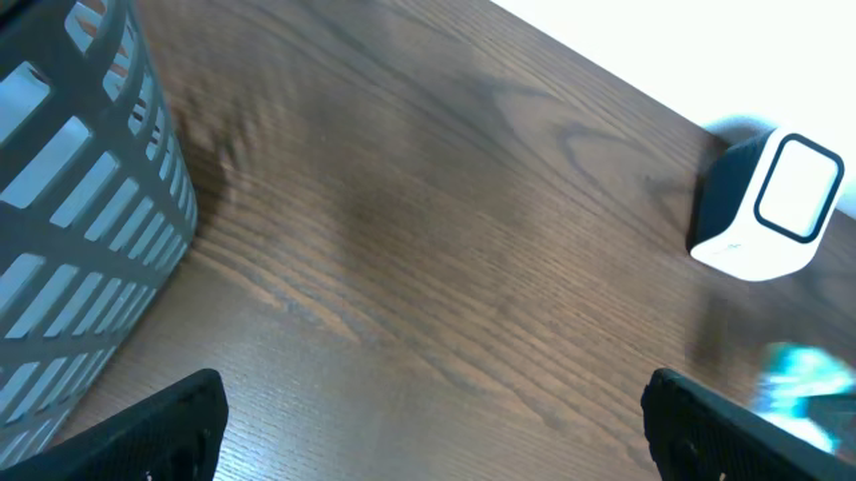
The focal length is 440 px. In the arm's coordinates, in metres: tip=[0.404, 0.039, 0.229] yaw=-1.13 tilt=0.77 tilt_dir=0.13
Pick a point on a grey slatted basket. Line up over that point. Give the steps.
Grey slatted basket: pixel (96, 189)
Spot straight below the gripper: (335, 369)
Offset right in the image ≈ -0.117 m
Offset up in the image ≈ 0.076 m
Image right, in the arm's axes = (cos(yaw), sin(yaw)) = (cos(-1.13), sin(-1.13)) = (0.427, -0.904)
Image up, in the arm's axes = (-sin(yaw), cos(yaw)) = (0.904, 0.427)
Move = offset right * image right + offset up * image up = -0.117 * (0.427, -0.904) + 0.076 * (0.904, 0.427) = (0.019, 0.138) m
New position = tip + move = (0.404, 0.039) + (0.019, 0.138) = (0.423, 0.177) m
Length of the move = sqrt(0.019^2 + 0.138^2) = 0.139 m
Lined up already (within 0.02 m)? 0.139 >= 0.02, so no
